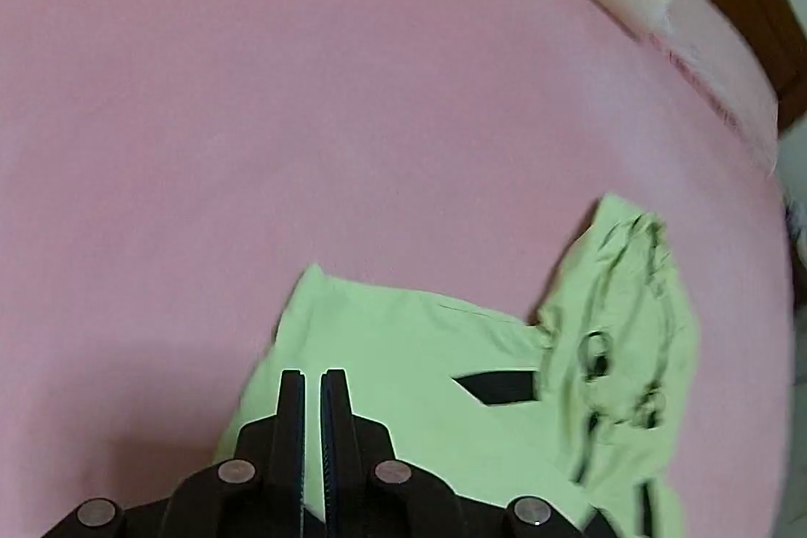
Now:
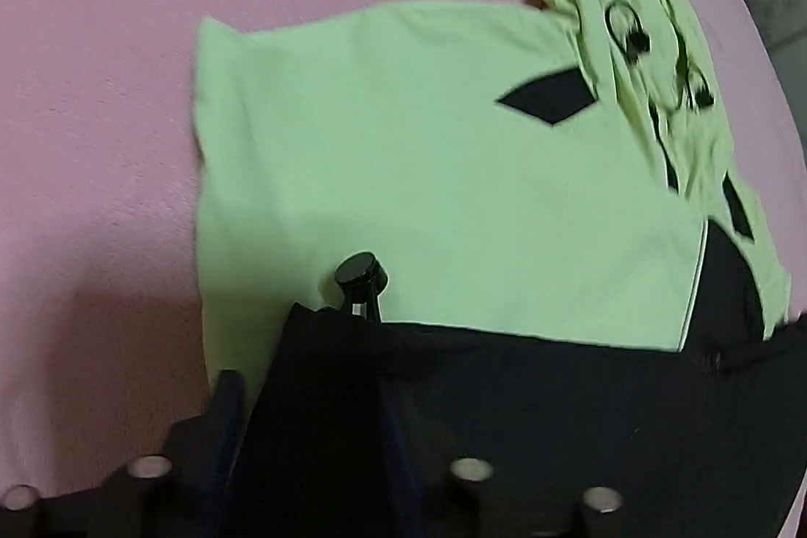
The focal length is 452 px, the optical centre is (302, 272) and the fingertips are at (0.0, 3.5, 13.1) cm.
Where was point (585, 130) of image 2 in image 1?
[512, 416]
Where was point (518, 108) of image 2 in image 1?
[466, 386]
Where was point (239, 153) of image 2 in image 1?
[294, 347]
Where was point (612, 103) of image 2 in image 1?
[551, 404]
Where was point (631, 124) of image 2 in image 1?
[565, 422]
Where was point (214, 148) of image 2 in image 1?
[282, 339]
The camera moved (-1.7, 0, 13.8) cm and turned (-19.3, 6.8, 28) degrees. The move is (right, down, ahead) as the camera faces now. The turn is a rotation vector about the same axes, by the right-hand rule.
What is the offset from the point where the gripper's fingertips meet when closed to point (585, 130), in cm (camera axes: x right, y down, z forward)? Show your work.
Match in image 1: (512, 416)
Lens distortion: too large to triangulate
Estimated depth ≈ 19.9 cm
Right of the camera ≈ 15.2 cm
Down from the camera ≈ -7.6 cm
Offset = (right, down, depth) - fingertips = (15.2, -7.6, 19.9) - (0.0, 3.5, 13.1) = (15.2, -11.1, 6.8) cm
Between the fingers? no
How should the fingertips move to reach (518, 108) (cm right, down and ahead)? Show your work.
Match in image 1: (466, 386)
Lens distortion: significant, but it mostly cancels in the depth
With the camera's turn undone = (466, 386) rotated by (19.3, -6.8, -28) degrees = (406, 162)
Parallax in x = 406 - 518 = -112 px
Pixels from centre = 406 - 302 = 104 px
Depth = (focal length * move right - pixels from centre * move ahead) / parallax = (452 * (-1.7) - 104 * 13.8) / (-112) = (-768.4 - 1435.2) / (-112) = -2203.6 / (-112) = 19.7 cm
Right of the camera ≈ 10.8 cm
Down from the camera ≈ -8.3 cm
Offset = (right, down, depth) - fingertips = (10.8, -8.3, 19.7) - (0.0, 3.5, 13.1) = (10.8, -11.8, 6.6) cm
Between the fingers? no
